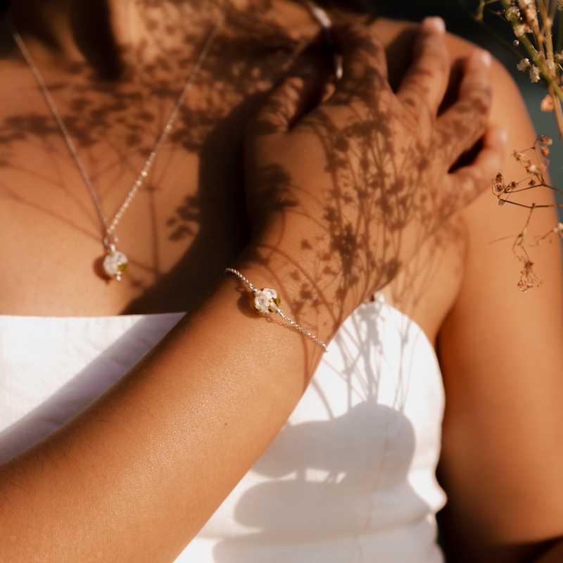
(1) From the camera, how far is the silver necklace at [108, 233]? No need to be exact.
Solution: 57 centimeters
